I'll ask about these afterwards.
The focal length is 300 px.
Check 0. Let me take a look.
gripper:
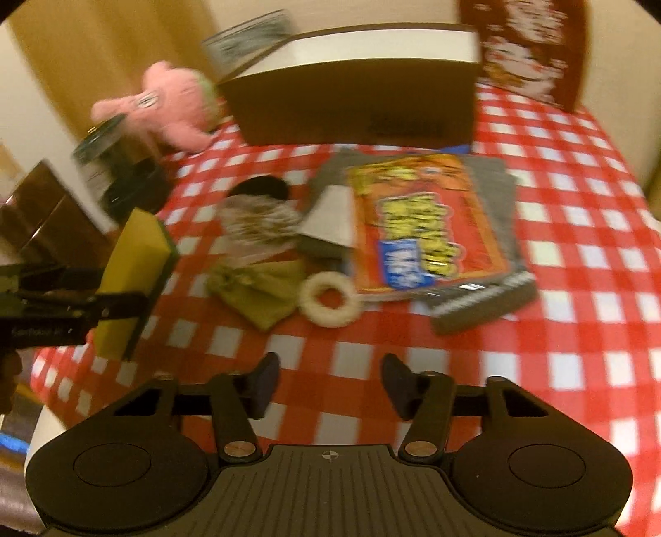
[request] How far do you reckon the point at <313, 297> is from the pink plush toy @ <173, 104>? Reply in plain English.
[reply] Straight line: 0.430m.
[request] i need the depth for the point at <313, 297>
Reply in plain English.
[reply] It's 0.243m away.
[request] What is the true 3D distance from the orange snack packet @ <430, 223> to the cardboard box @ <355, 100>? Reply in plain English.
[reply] Just about 0.199m.
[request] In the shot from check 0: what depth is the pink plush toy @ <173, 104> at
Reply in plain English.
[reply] Roughly 0.404m from the viewpoint.
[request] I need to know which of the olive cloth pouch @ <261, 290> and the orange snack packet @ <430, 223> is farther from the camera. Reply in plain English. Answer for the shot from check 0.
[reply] The olive cloth pouch is more distant.
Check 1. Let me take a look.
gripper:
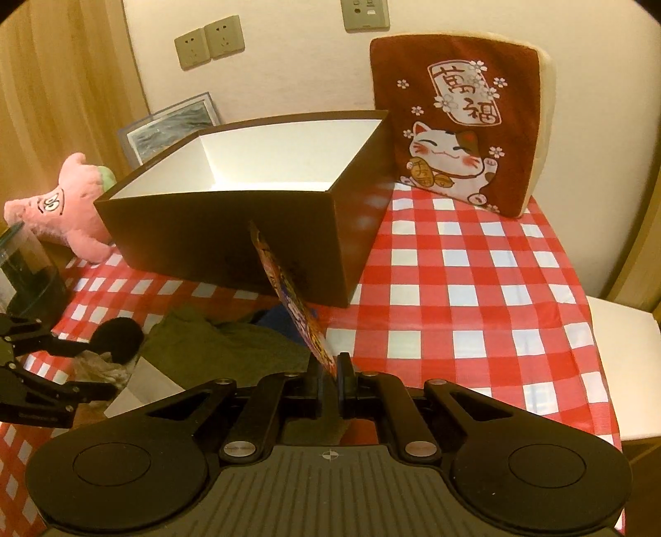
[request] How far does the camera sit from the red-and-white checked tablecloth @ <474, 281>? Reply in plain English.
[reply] 0.281m.
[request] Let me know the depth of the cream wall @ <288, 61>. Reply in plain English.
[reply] Close to 0.499m.
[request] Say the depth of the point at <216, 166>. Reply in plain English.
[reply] The point at <216, 166> sits about 0.511m away.
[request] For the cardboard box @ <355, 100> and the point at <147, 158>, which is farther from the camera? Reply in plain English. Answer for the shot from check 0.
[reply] The point at <147, 158> lies farther out.
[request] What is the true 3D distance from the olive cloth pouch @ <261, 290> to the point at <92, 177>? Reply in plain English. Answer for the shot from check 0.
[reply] ~0.312m
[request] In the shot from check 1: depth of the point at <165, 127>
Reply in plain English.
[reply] 0.514m or so.
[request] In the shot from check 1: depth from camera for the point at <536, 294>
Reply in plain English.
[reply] I'd estimate 0.252m.
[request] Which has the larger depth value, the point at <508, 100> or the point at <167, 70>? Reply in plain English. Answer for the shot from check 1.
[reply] My answer is the point at <167, 70>.
